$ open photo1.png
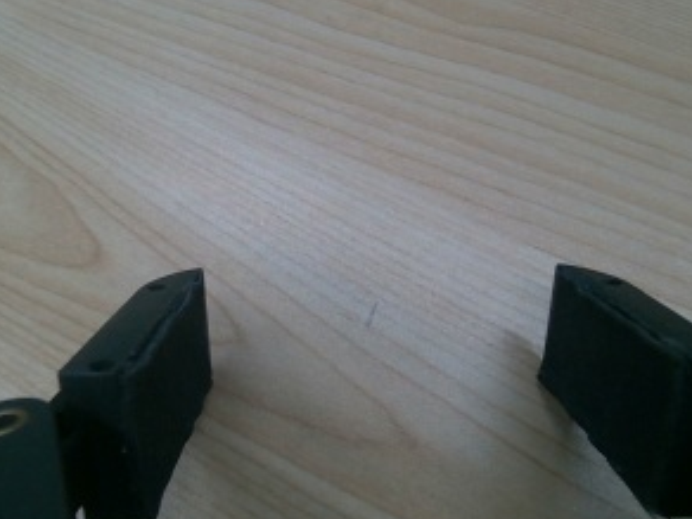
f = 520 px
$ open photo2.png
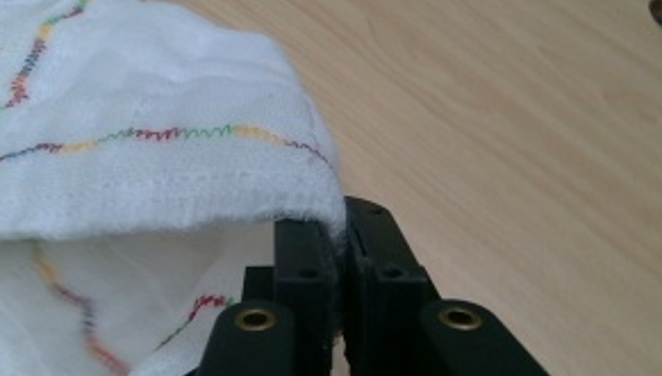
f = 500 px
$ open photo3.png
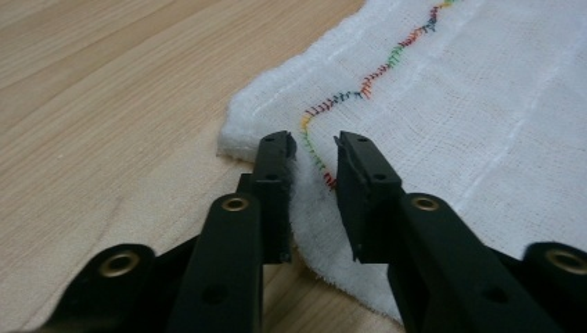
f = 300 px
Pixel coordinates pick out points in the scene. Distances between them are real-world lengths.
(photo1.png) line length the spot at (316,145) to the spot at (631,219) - 80 mm.
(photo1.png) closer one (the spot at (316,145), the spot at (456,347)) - The spot at (456,347).
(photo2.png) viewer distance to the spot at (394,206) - 203 mm.
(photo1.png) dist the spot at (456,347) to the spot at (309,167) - 58 mm.
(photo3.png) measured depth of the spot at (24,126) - 113 mm.
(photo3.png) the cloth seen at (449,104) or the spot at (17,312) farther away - The cloth seen at (449,104).
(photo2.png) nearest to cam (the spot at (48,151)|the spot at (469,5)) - The spot at (48,151).
